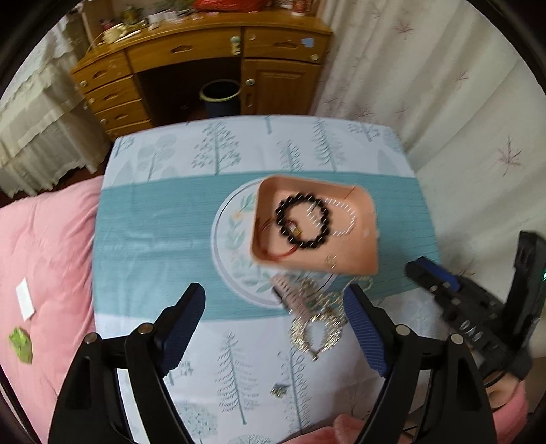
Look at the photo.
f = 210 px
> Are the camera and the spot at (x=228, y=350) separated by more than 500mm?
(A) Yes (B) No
B
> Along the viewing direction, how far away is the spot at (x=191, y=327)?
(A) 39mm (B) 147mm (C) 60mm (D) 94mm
D
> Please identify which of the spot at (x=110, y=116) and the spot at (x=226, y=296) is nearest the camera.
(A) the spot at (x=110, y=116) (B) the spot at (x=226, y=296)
B
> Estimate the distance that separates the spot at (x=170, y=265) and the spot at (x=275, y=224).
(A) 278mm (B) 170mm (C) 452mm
B
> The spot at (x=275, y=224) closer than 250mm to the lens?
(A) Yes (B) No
B
